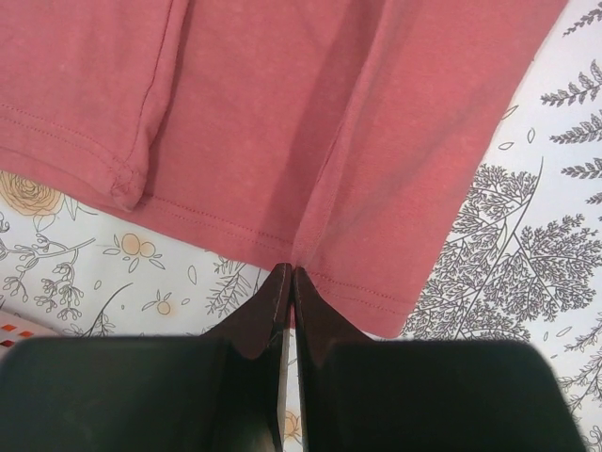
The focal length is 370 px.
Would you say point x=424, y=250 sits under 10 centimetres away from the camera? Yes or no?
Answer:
no
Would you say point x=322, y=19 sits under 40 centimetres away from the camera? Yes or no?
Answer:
yes
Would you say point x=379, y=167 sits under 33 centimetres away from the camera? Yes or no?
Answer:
yes
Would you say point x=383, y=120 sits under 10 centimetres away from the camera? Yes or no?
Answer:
no
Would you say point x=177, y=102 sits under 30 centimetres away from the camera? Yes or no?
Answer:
yes
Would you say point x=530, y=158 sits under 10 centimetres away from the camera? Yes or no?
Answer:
no
